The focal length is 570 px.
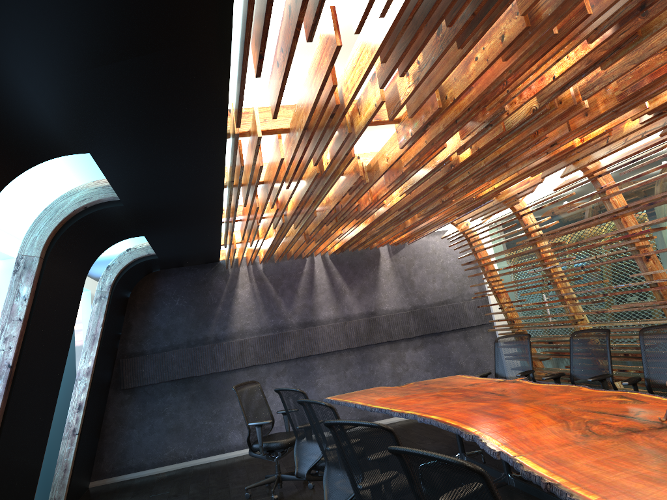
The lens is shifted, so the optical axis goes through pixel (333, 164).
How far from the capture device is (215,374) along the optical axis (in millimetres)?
9283

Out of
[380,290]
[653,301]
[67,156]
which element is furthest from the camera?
[380,290]

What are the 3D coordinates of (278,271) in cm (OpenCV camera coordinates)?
(-96, 186, 997)

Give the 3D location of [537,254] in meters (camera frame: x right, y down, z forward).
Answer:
(2.67, 1.19, 7.48)

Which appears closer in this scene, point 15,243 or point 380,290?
point 15,243

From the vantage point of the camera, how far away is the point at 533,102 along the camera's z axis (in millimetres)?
4003

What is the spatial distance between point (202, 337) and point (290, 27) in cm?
801

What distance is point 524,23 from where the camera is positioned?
8.83 ft

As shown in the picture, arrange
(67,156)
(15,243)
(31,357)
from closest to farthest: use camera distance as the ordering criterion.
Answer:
(31,357)
(67,156)
(15,243)

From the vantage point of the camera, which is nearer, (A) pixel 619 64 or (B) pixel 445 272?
(A) pixel 619 64

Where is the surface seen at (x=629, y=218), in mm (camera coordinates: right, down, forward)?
(3067, 560, 5917)

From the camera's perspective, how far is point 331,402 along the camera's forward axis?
7.21m

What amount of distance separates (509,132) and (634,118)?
3.59 ft

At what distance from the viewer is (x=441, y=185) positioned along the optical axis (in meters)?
5.87

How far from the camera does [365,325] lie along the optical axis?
32.7ft

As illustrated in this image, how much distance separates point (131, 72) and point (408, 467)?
2149 millimetres

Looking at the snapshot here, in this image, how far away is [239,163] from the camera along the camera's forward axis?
167 inches

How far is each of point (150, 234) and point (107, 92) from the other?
384cm

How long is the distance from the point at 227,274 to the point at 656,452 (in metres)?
7.67

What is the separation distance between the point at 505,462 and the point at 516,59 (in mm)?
3790

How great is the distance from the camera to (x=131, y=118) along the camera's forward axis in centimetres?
327

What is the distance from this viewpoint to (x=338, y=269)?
10188mm

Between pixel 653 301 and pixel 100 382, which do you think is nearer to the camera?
pixel 653 301
